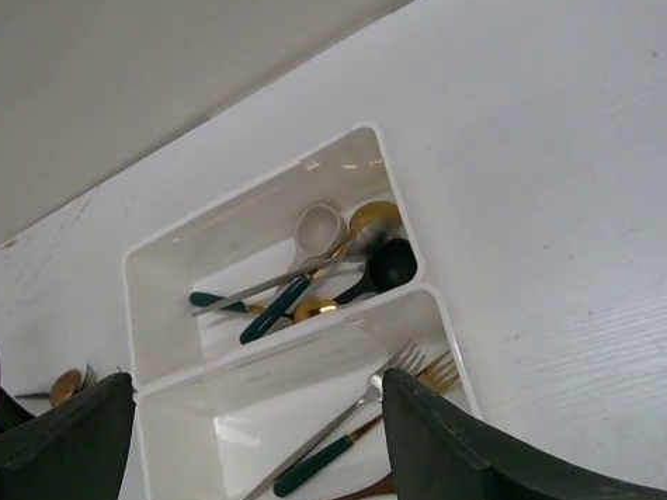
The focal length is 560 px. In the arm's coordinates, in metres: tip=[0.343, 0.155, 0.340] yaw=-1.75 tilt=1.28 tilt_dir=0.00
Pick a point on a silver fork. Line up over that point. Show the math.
Silver fork: pixel (409, 357)
Spot straight below the gripper: (500, 464)
Offset right in the picture ~ -0.054 m
Offset up in the picture ~ 0.084 m
Picture right, in the arm's axes = (cos(yaw), sin(yaw)) = (cos(-1.75), sin(-1.75)) = (-0.178, -0.984)
Picture up, in the arm's axes = (-sin(yaw), cos(yaw)) = (0.984, -0.178)
Move = offset right * picture right + offset up * picture up = -0.054 * (-0.178, -0.984) + 0.084 * (0.984, -0.178) = (0.092, 0.038) m
Target = tip + move = (0.343, 0.155) + (0.092, 0.038) = (0.435, 0.193) m
Distance to move = sqrt(0.092**2 + 0.038**2) = 0.100 m
Lined up before moving (within 0.02 m)? 0.100 >= 0.02, so no
